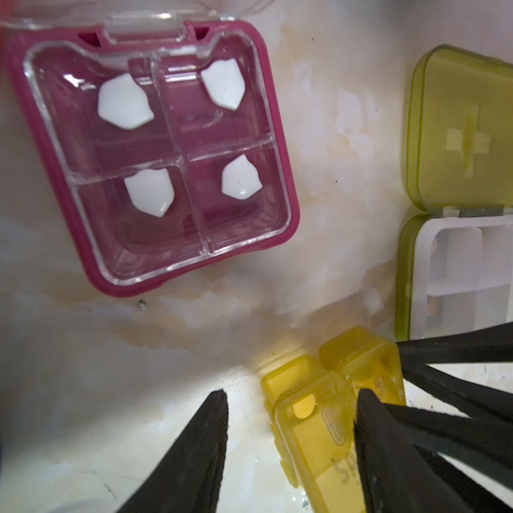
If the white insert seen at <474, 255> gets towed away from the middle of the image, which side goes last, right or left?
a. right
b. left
b.
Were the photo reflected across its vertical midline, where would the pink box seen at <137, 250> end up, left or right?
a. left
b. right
b.
